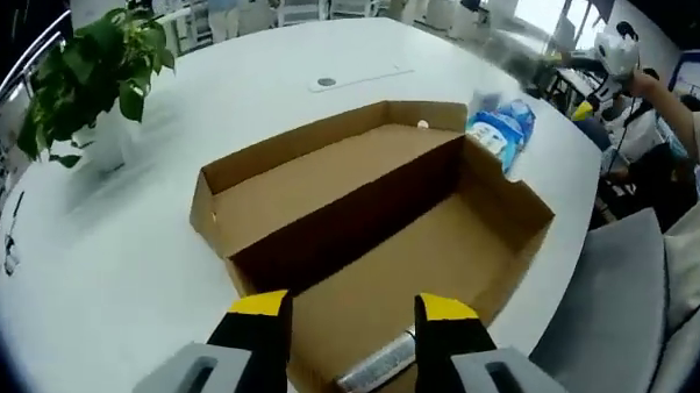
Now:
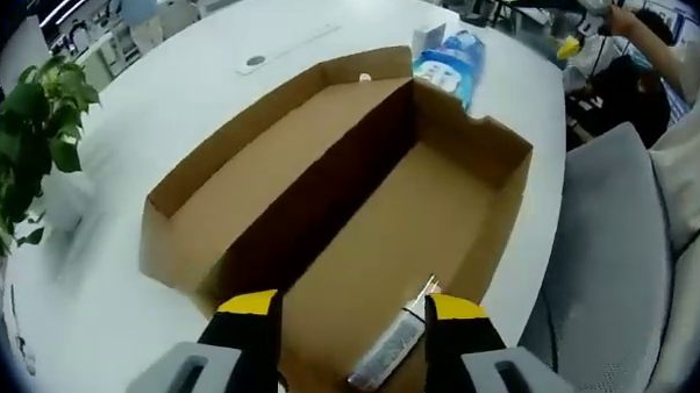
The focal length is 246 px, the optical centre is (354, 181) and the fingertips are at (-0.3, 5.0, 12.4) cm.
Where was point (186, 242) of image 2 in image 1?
[228, 218]
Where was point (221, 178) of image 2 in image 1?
[273, 176]
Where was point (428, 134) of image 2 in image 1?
[469, 190]
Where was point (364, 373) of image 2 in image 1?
[354, 379]
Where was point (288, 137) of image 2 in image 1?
[346, 158]
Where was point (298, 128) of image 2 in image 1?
[354, 153]
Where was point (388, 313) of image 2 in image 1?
[392, 332]
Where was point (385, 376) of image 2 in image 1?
[374, 386]
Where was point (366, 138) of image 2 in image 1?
[412, 178]
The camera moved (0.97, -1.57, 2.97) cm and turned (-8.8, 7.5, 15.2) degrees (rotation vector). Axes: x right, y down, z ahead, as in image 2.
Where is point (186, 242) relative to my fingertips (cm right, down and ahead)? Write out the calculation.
Same point in image 1: (228, 218)
Lens distortion: too large to triangulate
Depth ≈ 17.2 cm
Right of the camera ≈ -14.5 cm
Down from the camera ≈ 5.3 cm
Offset = (right, down, depth) - fingertips = (-14.5, 5.3, 17.2) - (-0.3, 5.0, 12.4) = (-14.2, 0.3, 4.8) cm
Would the fingertips close on that exact spot? no
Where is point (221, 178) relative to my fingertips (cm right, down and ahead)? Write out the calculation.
Same point in image 1: (273, 176)
Lens distortion: too large to triangulate
Depth ≈ 24.1 cm
Right of the camera ≈ -14.5 cm
Down from the camera ≈ -0.3 cm
Offset = (right, down, depth) - fingertips = (-14.5, -0.3, 24.1) - (-0.3, 5.0, 12.4) = (-14.2, -5.3, 11.7) cm
Would the fingertips close on that exact spot? no
